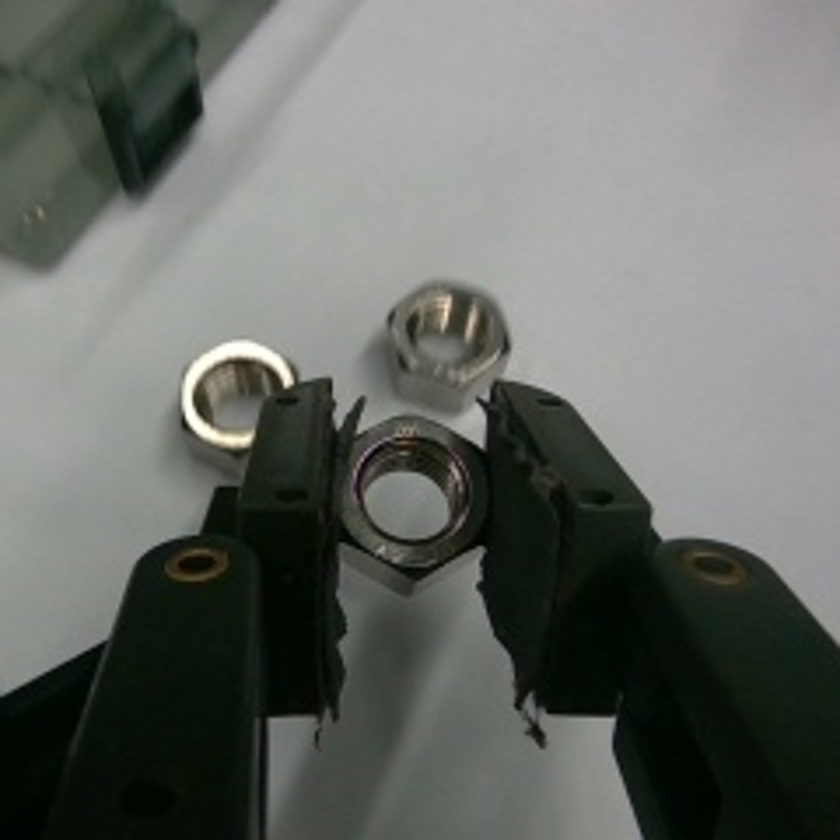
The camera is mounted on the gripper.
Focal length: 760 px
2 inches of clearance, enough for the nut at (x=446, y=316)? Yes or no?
Yes

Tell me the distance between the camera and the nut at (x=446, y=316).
6 inches

